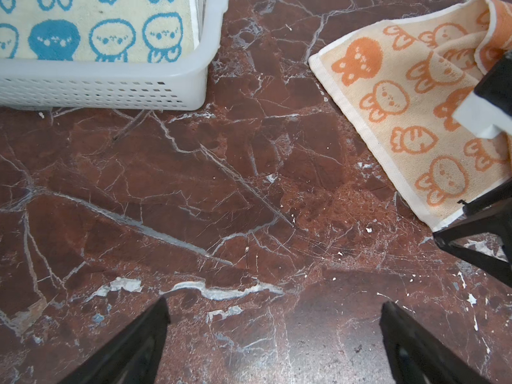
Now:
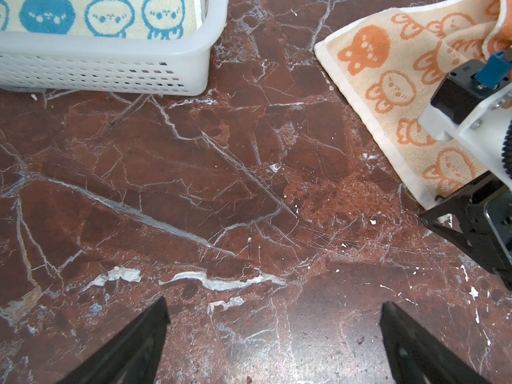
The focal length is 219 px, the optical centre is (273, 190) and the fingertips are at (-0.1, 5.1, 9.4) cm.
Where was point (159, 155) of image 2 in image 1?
[160, 167]
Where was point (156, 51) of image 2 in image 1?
[155, 73]
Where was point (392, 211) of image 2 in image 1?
[387, 219]
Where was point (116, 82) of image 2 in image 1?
[118, 100]
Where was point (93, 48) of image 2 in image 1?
[96, 71]
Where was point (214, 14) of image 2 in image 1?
[209, 35]
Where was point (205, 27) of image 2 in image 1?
[201, 47]
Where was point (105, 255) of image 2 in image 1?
[107, 266]
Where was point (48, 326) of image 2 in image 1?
[52, 336]
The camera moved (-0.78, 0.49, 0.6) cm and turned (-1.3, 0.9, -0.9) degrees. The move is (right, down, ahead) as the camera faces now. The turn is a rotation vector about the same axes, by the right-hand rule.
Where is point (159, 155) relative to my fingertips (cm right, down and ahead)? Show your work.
In image 1: (160, 167)
Lens distortion: small
Corrected for the turn = (160, 167) rotated by (1.3, -0.9, 0.9) degrees = (156, 160)
Shift in y = 160 − 155 = 5 px, too small to triangulate
Estimated depth ≈ 24.3 cm
Right of the camera ≈ -12.6 cm
Down from the camera ≈ -3.7 cm
From the fingertips = (right, down, depth) − fingertips = (-12.6, -3.7, 24.3) − (-0.1, 5.1, 9.4) = (-12.5, -8.8, 14.9) cm
Between the fingers? no
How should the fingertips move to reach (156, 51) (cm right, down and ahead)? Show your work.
In image 1: (155, 73)
Lens distortion: small, but non-square pixels can throw off triangulation
Estimated depth ≈ 14.7 cm
Right of the camera ≈ -7.8 cm
Down from the camera ≈ -8.8 cm
From the fingertips = (right, down, depth) − fingertips = (-7.8, -8.8, 14.7) − (-0.1, 5.1, 9.4) = (-7.7, -13.9, 5.3) cm
Between the fingers? no
